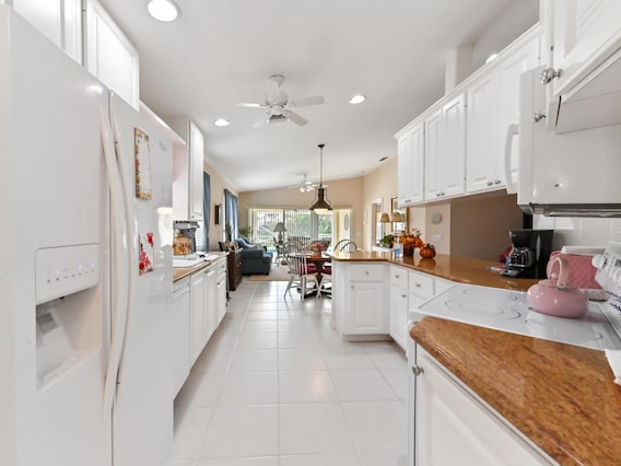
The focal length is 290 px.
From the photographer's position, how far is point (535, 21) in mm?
2140

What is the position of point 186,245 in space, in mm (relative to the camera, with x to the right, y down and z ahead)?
(-1330, 135, 2993)

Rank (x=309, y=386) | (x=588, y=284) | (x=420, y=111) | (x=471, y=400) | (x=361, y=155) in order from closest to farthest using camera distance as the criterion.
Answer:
(x=471, y=400) < (x=588, y=284) < (x=309, y=386) < (x=420, y=111) < (x=361, y=155)

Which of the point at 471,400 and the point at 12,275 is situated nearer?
the point at 12,275

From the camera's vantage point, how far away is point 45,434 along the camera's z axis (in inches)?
25.8

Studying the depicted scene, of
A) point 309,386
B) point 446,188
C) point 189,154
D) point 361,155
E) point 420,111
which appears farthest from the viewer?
point 361,155

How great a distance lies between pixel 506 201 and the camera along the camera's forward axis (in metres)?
3.39

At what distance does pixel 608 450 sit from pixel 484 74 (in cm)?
240

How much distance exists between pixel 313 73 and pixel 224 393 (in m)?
2.72

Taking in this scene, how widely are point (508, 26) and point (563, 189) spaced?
6.03ft

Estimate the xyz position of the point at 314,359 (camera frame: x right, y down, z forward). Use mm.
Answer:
(27, 1179, 2683)

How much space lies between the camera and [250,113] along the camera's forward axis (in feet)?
10.6

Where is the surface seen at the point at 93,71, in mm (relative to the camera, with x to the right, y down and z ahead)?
(-1098, -813, 1393)

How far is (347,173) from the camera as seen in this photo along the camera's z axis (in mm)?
8623

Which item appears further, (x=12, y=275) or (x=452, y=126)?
(x=452, y=126)

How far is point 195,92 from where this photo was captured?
8.55ft

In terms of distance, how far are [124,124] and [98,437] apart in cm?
102

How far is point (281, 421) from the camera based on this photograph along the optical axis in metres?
1.80

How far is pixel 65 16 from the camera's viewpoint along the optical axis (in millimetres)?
1194

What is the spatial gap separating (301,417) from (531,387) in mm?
1568

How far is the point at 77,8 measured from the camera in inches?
49.9

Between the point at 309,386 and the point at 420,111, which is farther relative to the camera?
the point at 420,111

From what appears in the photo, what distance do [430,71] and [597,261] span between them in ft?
7.53
